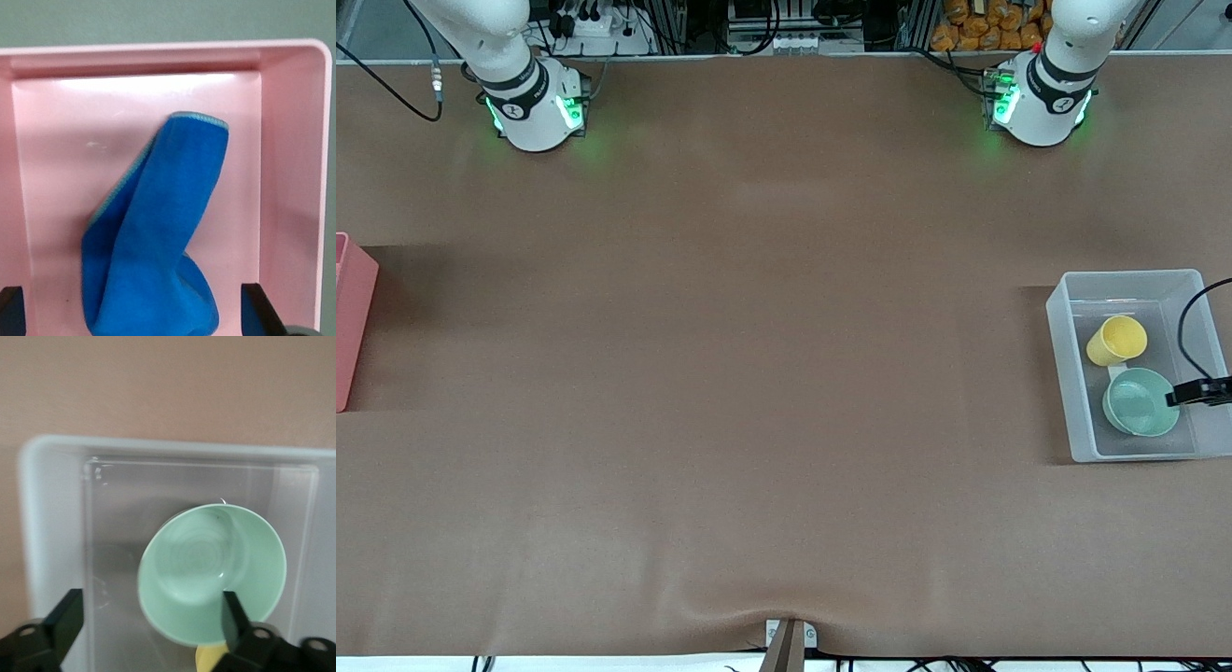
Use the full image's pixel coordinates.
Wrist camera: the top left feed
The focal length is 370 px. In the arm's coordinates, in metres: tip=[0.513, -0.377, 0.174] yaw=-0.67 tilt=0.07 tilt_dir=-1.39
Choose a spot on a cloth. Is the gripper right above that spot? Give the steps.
Cloth: at (151, 240)
Spot straight below the gripper: (133, 200)
Gap right in the image ≈ 0.014 m
Gap up in the image ≈ -0.029 m
Image right, in the arm's axes = (cos(yaw), sin(yaw)) = (cos(-0.67), sin(-0.67)) = (0.784, -0.621)
Image up, in the arm's axes = (-sin(yaw), cos(yaw)) = (0.621, 0.784)
Move = gap right × image right + gap up × image up = 0.014 × (0.784, -0.621) + (-0.029) × (0.621, 0.784) = (-0.007, -0.031) m
New position = tip + move = (0.513, -0.377) + (-0.007, -0.031) = (0.506, -0.408) m
Distance to move = √((-0.007)² + (-0.031)²) = 0.032 m
Lined up (within 0.02 m)? 0.032 ≥ 0.02, so no
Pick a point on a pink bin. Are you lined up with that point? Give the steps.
Pink bin: at (137, 53)
Spot straight below the gripper: (133, 200)
Gap right in the image ≈ 0.004 m
Gap up in the image ≈ 0.112 m
Image right, in the arm's axes = (cos(yaw), sin(yaw)) = (cos(-0.67), sin(-0.67)) = (0.784, -0.621)
Image up, in the arm's axes = (-sin(yaw), cos(yaw)) = (0.621, 0.784)
Move = gap right × image right + gap up × image up = 0.004 × (0.784, -0.621) + 0.112 × (0.621, 0.784) = (0.073, 0.085) m
New position = tip + move = (0.513, -0.377) + (0.073, 0.085) = (0.586, -0.292) m
Distance to move = √(0.073² + 0.085²) = 0.112 m
Lined up (within 0.02 m)? 0.112 ≥ 0.02, so no
